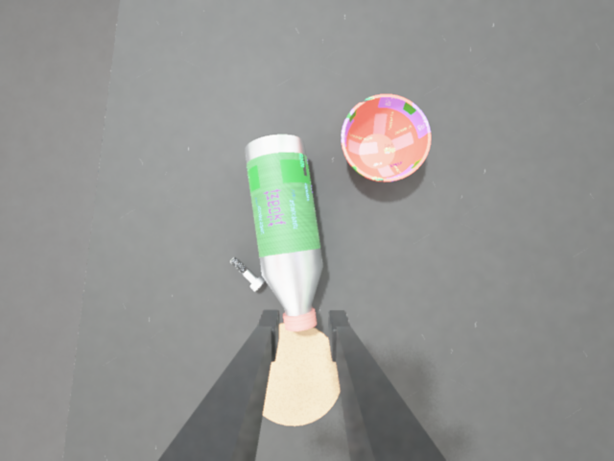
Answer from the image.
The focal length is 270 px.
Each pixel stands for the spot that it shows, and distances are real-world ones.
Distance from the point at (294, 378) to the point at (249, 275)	11.6 cm
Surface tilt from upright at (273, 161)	90°
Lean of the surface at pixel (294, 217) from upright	69°
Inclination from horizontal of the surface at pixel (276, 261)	20°
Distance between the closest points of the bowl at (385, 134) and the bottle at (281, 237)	3.5 cm
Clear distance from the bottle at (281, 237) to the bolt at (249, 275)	1.1 cm
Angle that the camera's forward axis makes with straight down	4°
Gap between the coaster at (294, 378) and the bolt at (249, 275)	4.1 cm
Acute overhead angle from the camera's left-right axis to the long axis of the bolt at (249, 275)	43°
